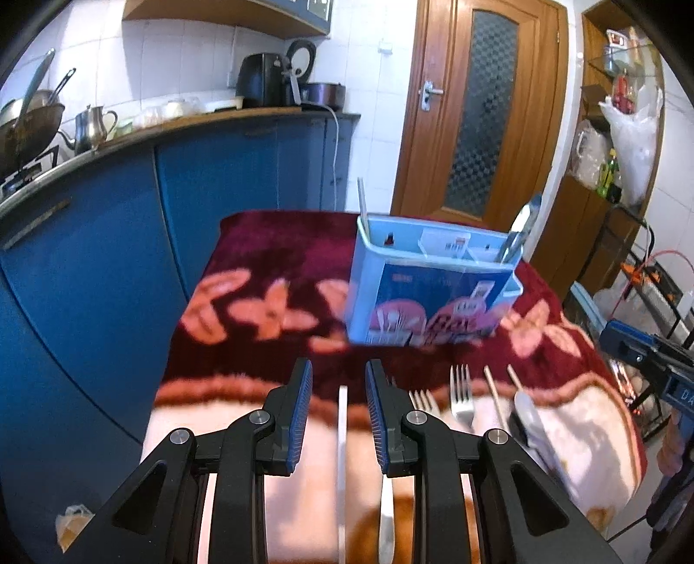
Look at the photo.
How far does point <488, 342> lie from the point of view of this shot in centimeters?
28.1 cm

What is the distance between the camera and the white chopstick seen at <342, 455> in centimeters?
17.7 cm

How far away from the viewer does the blue caddy seen at <429, 282> sit in centimeters?
20.7 cm

Say the depth of point <447, 91>. Measure in centimeters.
100.8 cm

Would you say point <384, 452> or point <427, 322> is farther from the camera?
point <427, 322>

What depth would a depth sensor at the camera report for point <169, 230> in centimeters?
50.8 cm

